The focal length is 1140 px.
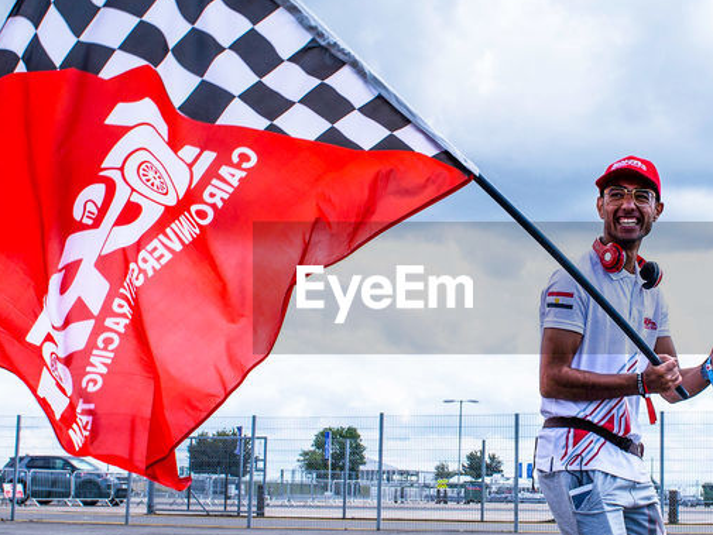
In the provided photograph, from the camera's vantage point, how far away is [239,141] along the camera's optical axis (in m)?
4.09

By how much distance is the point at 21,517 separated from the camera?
92.7 ft

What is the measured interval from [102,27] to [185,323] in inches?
44.7

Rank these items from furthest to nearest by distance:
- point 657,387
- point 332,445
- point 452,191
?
1. point 332,445
2. point 452,191
3. point 657,387

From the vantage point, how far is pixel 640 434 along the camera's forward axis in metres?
3.56

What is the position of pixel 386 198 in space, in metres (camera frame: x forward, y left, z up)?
(3.95, -0.11, 0.24)

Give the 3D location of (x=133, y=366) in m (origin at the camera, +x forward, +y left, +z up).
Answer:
(4.00, 0.74, -0.33)

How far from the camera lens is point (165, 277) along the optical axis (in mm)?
4078

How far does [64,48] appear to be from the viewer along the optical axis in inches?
173

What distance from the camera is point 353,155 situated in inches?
157

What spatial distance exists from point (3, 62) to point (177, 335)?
4.30 feet

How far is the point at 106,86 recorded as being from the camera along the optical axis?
14.2 ft

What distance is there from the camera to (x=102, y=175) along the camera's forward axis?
4.29 metres

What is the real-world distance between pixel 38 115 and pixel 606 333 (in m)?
2.28

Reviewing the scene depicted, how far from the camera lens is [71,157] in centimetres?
434

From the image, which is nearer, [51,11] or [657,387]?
[657,387]

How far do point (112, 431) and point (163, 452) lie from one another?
0.69ft

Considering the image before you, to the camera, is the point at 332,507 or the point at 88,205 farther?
the point at 332,507

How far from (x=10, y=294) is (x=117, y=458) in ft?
2.78

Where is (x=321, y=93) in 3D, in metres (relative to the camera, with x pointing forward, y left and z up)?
(3.94, 0.11, 0.59)

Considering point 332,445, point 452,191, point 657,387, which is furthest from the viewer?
point 332,445

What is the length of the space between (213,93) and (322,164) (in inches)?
18.0

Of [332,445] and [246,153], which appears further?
[332,445]
